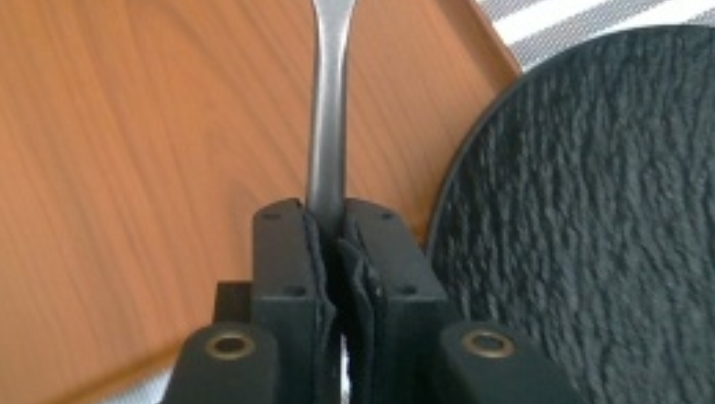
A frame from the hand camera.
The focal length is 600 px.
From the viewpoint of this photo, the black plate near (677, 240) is 23.3 cm away.
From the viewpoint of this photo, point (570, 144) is 22.6 cm away.
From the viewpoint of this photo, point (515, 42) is 26.1 cm away.
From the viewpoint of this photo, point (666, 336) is 22.4 cm away.
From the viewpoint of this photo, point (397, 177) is 23.5 cm away.
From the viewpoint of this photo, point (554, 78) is 22.4 cm away.
